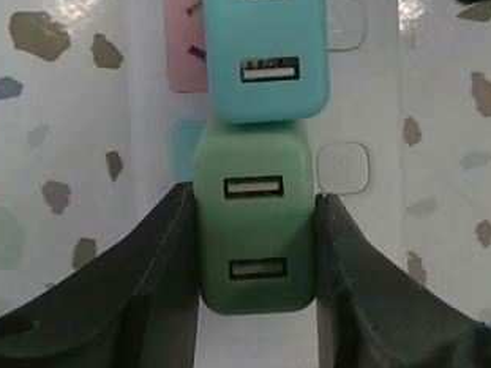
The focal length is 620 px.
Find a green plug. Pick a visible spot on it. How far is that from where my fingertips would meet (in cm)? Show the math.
Where the fingertips would meet: pixel (258, 200), depth ≈ 14.8 cm
Green plug: pixel (253, 171), depth ≈ 12.9 cm
Forward = object depth − fingertip depth = 12.9 − 14.8 = -1.9 cm
Right of the fingertips ≈ 0.0 cm
Down from the fingertips ≈ -0.9 cm
Distance = √(forward² + right² + down²) = √((-1.9)² + 0.0² + (-0.9)²) = 2.1 cm
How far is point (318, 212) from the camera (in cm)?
12.7
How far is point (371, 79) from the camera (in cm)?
20.0
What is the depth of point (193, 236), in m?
0.124
